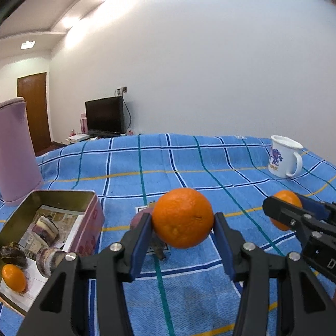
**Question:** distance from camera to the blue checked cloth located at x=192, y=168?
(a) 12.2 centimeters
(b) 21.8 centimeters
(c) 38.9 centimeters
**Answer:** c

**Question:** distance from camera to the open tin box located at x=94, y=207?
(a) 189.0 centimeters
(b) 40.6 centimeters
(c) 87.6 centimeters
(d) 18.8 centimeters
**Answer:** d

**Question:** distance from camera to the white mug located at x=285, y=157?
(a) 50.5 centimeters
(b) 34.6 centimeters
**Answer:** b

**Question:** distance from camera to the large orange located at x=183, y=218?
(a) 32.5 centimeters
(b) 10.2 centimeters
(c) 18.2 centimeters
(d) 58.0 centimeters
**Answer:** b

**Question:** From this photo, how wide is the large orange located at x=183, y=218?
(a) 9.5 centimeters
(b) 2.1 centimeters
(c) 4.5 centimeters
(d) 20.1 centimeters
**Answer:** c

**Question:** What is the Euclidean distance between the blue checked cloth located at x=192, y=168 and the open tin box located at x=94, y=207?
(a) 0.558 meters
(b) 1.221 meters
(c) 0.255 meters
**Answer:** c

